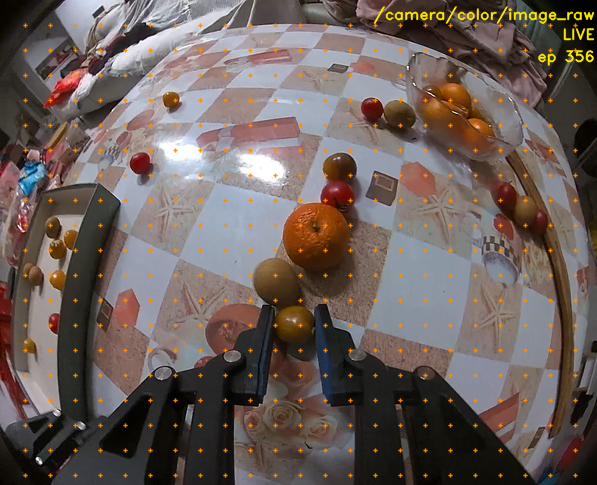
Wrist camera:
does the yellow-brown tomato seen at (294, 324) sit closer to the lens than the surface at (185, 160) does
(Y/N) Y
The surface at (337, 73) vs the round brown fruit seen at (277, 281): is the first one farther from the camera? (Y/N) Y
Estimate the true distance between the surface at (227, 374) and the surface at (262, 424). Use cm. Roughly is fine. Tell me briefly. I get 8 cm.
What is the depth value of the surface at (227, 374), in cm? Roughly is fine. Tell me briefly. Depth: 7 cm.
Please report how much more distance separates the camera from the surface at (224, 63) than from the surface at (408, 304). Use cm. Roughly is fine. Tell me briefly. Around 11 cm, I think.
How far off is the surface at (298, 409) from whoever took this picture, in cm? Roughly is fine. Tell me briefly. 11 cm.
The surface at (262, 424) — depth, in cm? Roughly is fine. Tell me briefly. Maybe 11 cm.
